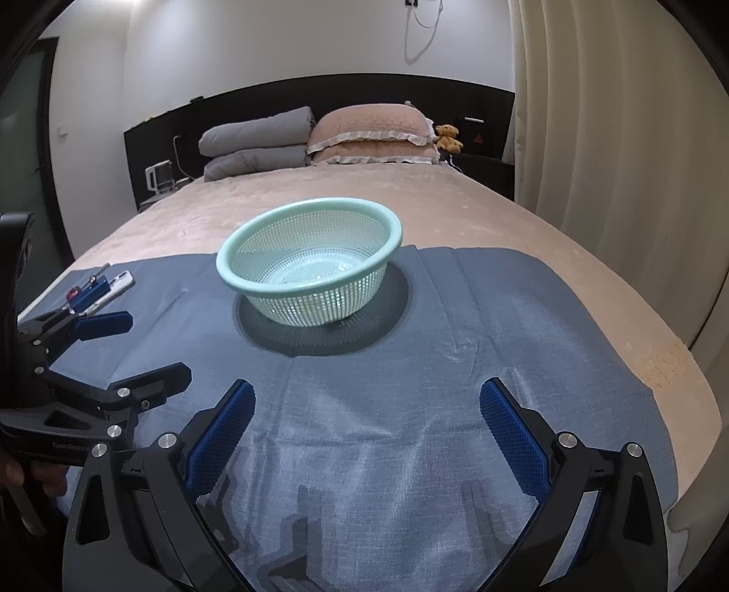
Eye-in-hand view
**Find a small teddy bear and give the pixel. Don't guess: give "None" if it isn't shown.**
(449, 137)

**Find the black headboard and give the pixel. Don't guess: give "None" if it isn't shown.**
(319, 96)

